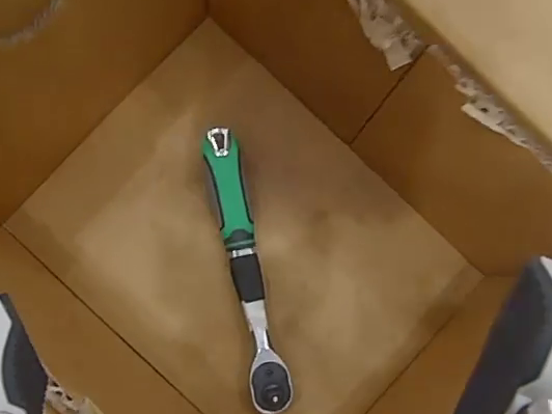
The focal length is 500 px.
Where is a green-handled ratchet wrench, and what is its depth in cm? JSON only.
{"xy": [269, 379], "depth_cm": 35.0}
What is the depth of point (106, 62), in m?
0.32
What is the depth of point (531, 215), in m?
0.28
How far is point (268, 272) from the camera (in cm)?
37.8
